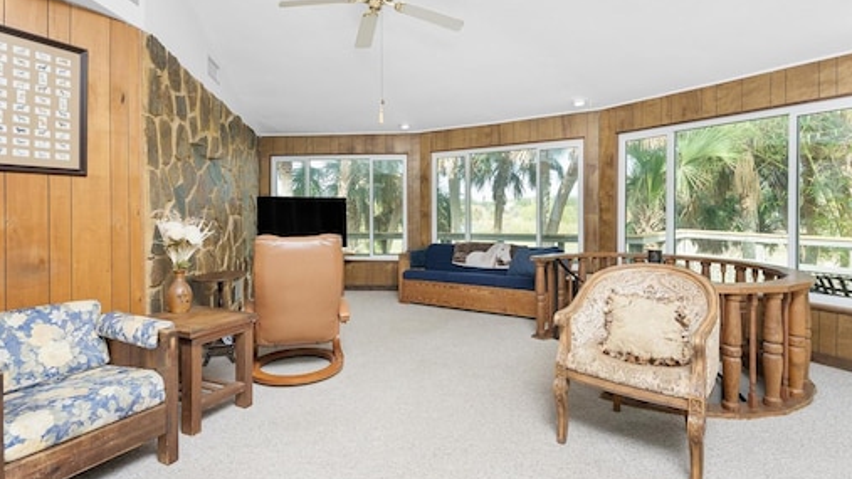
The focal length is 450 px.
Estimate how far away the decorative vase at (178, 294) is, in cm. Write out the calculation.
Endpoints: (178, 269), (178, 314)
Real size ≈ 28.0 cm
Size in pixels = 314 − 269 = 45 px
Distance from the camera = focal length × real size / size in pixels = 450 × 28.0 / 45 = 280.0 cm
